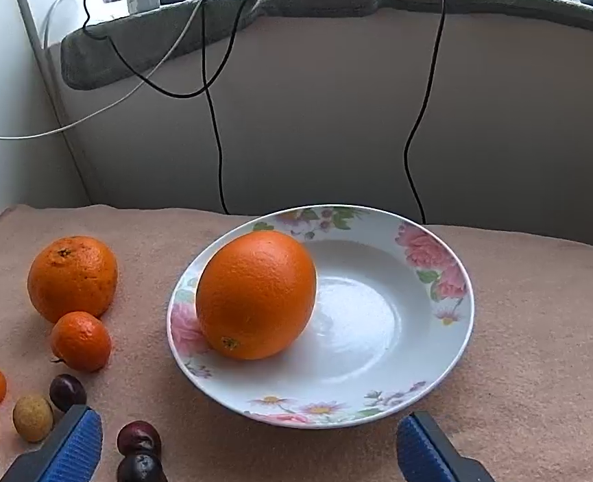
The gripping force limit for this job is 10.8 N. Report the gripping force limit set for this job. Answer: 10.8 N
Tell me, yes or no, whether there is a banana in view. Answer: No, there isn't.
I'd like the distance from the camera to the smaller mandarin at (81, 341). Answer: 22.5 centimetres
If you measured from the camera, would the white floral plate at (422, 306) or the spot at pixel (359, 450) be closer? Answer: The spot at pixel (359, 450)
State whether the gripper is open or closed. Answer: The gripper is open.
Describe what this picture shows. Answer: A gripper is above a pinkish-tan cloth surface with a floral-rimmed white plate holding an orange fruit, and more orange, dark and tan fruits lie to the left.
